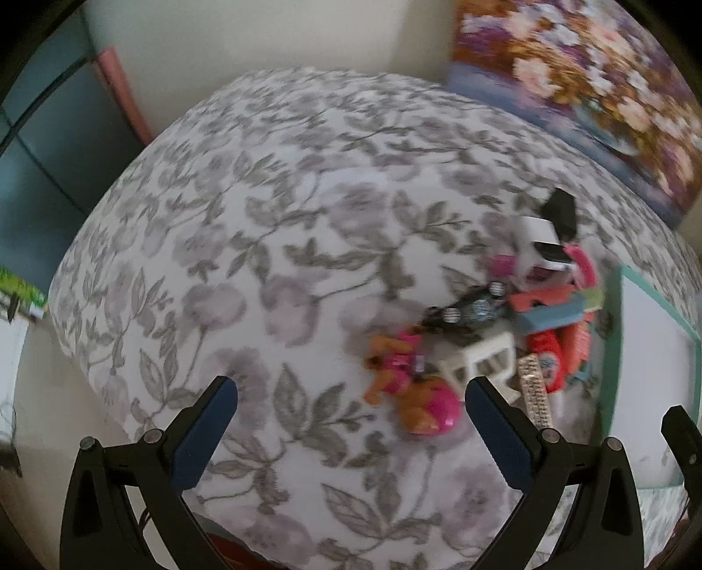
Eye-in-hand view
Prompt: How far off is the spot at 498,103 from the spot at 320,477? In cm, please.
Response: 58.4 cm

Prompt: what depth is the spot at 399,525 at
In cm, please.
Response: 14.5 cm

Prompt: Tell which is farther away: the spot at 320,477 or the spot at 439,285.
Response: The spot at 439,285

